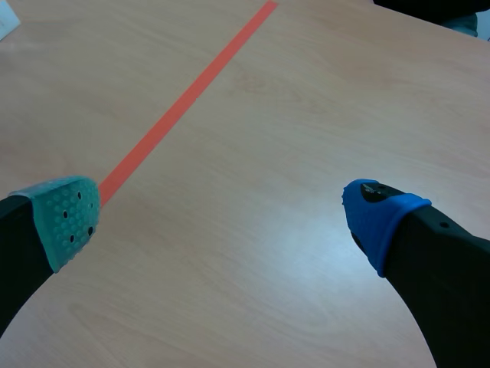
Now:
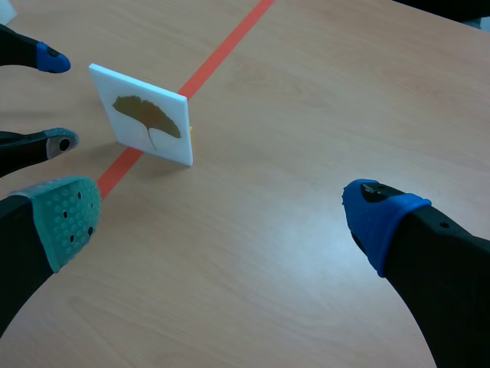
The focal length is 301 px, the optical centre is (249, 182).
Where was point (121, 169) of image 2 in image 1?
[122, 174]
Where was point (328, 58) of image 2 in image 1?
[328, 66]
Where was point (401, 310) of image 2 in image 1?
[401, 316]
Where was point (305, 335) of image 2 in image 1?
[304, 341]
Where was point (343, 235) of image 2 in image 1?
[342, 240]
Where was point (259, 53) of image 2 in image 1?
[260, 60]
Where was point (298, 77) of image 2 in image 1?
[298, 84]
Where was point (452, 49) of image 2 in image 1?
[450, 57]
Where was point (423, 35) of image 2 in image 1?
[421, 43]
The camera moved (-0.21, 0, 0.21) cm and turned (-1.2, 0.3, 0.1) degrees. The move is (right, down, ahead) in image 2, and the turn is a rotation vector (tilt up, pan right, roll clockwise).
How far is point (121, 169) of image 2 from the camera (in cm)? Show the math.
Match in image 1: (122, 174)
Lens distortion: small
With the camera's turn undone = (122, 174) rotated by (1.2, -0.3, -0.1) degrees = (120, 168)
Disparity in x = 120 - 121 = -1 px, too small to triangulate
Estimated depth ~ 32.4 cm
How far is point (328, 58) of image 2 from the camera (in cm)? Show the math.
Match in image 1: (328, 66)
Lens distortion: small
With the camera's turn undone = (328, 66) rotated by (1.2, -0.3, -0.1) degrees = (327, 59)
Disparity in x = 327 - 328 = -1 px, too small to triangulate
Estimated depth ~ 42.5 cm
